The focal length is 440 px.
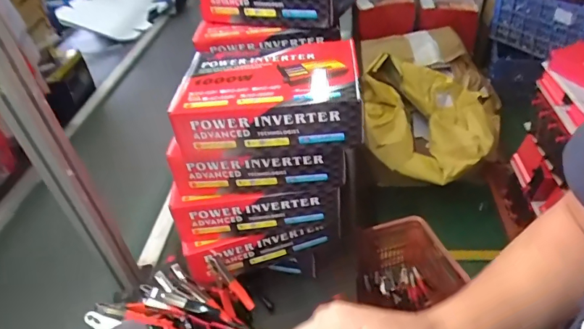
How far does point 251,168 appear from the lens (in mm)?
658

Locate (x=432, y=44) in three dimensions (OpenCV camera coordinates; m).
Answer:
(0.731, -0.625, 2.294)

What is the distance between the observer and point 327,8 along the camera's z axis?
2.394ft

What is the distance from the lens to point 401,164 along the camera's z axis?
5.781 ft

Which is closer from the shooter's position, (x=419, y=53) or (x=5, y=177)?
(x=5, y=177)

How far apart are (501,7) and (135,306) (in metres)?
2.198

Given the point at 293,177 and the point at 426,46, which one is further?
the point at 426,46

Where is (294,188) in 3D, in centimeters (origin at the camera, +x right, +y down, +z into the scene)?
(0.4, 3.6, 67.0)

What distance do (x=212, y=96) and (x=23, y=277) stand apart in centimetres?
77.5

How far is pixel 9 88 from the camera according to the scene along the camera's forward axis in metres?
0.552

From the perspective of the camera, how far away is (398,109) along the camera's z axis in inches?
71.49

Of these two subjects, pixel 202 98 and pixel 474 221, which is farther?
pixel 474 221

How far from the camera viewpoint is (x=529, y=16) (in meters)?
2.051

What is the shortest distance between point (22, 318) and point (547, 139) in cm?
153.9

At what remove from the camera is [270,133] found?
604 millimetres

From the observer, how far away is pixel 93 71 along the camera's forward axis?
7.224ft

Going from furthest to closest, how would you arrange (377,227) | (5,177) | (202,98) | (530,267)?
(377,227) → (5,177) → (202,98) → (530,267)

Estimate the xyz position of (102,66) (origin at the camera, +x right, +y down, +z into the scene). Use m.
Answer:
(-0.963, -0.499, 2.237)

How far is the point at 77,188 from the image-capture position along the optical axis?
2.205 ft

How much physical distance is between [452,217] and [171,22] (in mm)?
1684

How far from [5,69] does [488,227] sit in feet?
5.753

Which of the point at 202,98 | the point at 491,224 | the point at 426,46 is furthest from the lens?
the point at 426,46

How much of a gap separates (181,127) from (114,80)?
1208 millimetres
